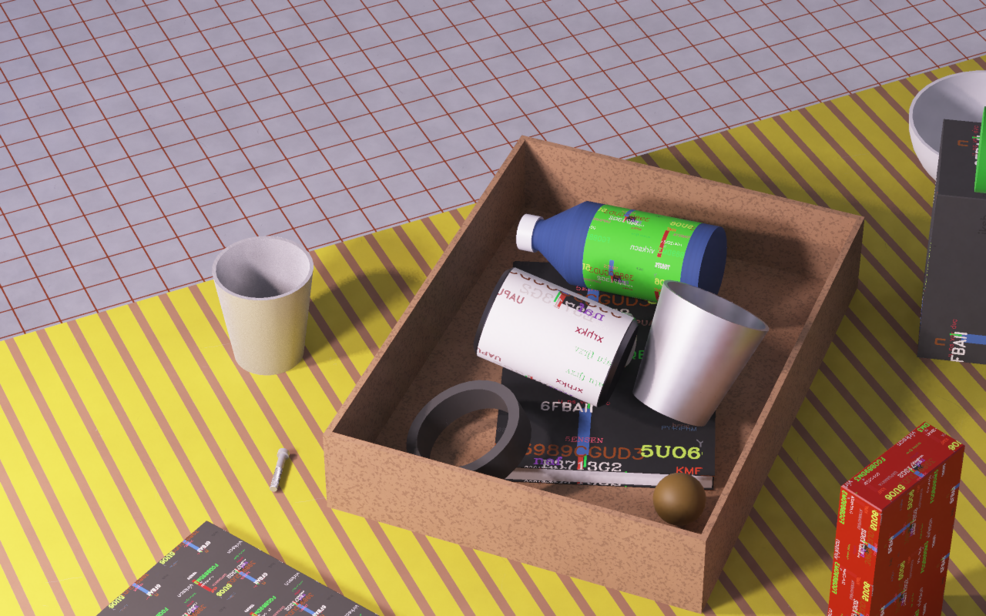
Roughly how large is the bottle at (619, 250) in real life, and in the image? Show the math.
True span ≈ 17.2 cm
Opposite edges: (517, 231), (723, 271)
Span in pixels = √((723 − 517)² + (271 − 231)²) = 210 px
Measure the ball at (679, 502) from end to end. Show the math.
True span ≈ 3.9 cm
Opposite edges: (679, 473), (679, 525)
Span in pixels = 525 − 473 = 52 px
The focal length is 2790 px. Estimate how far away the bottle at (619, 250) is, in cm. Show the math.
Distance from the camera = focal length × true span ÷ span in pixels = 2790 × 17.2 ÷ 210 = 228.5 cm
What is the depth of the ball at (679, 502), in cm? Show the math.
Distance from the camera = focal length × true span ÷ span in pixels = 2790 × 3.9 ÷ 52 = 209.2 cm
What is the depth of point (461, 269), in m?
2.274
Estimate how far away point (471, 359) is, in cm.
224.8
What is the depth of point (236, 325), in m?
2.205
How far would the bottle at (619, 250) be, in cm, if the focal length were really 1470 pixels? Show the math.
Distance from the camera = focal length × true span ÷ span in pixels = 1470 × 17.2 ÷ 210 = 120.4 cm
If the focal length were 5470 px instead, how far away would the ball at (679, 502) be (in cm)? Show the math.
Distance from the camera = focal length × true span ÷ span in pixels = 5470 × 3.9 ÷ 52 = 410.2 cm
